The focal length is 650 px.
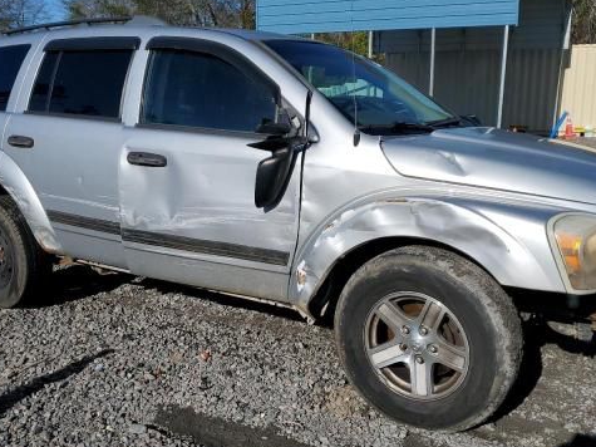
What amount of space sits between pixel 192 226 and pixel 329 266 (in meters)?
0.89

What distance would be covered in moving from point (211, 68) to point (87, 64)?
3.31 feet

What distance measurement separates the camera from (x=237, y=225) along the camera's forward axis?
11.6 ft

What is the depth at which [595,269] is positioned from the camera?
272 centimetres

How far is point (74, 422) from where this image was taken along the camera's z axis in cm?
319

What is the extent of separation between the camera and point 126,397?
11.3 ft

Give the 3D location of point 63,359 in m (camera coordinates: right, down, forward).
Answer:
(-1.41, 0.82, 3.92)

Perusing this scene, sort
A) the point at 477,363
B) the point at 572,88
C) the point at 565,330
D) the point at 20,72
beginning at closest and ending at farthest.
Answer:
the point at 477,363, the point at 565,330, the point at 20,72, the point at 572,88

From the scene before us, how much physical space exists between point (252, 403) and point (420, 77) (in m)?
18.6

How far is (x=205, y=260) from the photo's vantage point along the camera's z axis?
12.3ft

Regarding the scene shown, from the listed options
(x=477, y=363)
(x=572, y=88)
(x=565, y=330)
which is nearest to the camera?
(x=477, y=363)

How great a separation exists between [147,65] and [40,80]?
101cm

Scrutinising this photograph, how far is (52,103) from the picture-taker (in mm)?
4351

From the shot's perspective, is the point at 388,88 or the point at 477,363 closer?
the point at 477,363

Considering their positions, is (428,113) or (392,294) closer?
(392,294)

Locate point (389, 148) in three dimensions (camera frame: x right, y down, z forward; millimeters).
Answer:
(448, -365, 3170)

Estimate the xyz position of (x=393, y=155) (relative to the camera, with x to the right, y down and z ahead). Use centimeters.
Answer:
(46, -33, 314)

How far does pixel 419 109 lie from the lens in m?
4.01

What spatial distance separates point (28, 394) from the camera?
11.4 feet

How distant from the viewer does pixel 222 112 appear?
11.9 ft

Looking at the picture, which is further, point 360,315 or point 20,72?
point 20,72

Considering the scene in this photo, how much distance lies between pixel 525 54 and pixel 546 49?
784 mm

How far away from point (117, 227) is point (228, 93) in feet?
3.60
